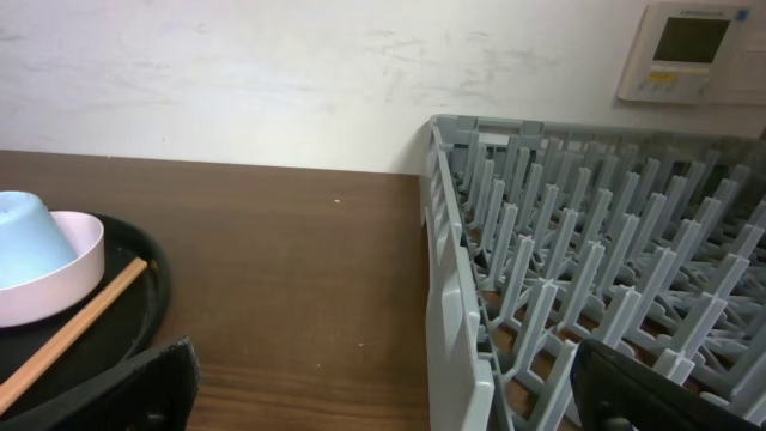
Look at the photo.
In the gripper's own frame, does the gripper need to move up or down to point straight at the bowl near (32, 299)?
down

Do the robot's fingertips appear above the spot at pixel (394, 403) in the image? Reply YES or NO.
YES

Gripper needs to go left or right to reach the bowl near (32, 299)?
left

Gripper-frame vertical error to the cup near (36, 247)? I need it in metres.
down by 0.077

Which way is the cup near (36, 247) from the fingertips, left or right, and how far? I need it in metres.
left by 0.269

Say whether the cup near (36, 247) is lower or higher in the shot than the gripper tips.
higher

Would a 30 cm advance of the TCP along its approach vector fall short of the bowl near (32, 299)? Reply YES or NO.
NO

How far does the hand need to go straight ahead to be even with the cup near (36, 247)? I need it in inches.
7.4

